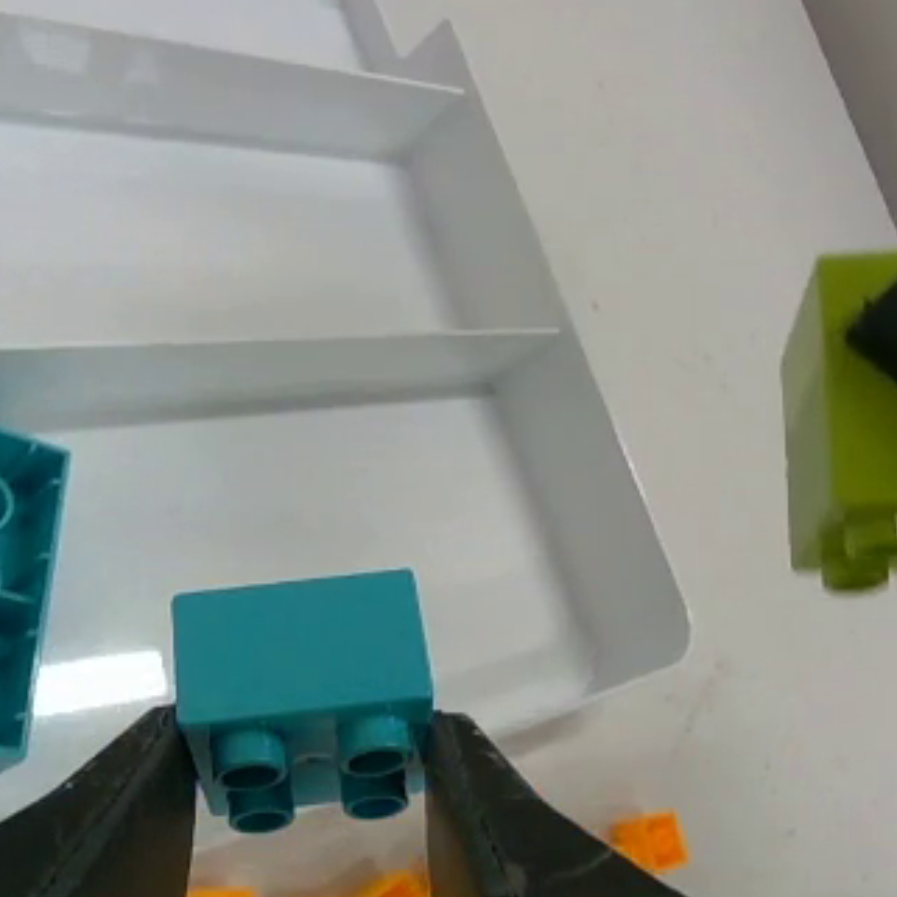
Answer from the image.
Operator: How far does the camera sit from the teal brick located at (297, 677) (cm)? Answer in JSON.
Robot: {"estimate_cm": 13.4}
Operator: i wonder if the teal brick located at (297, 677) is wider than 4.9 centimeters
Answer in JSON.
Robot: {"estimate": false}
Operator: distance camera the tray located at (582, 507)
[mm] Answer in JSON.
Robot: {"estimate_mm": 321}
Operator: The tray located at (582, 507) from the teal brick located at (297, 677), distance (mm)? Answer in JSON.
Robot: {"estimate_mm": 204}
